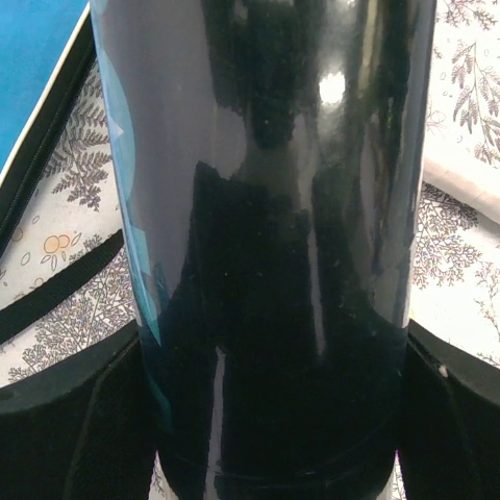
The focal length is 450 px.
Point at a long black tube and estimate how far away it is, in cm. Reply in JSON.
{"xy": [266, 91], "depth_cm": 6.7}
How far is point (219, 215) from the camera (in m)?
0.07
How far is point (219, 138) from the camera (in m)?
0.07
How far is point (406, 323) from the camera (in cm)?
10.0
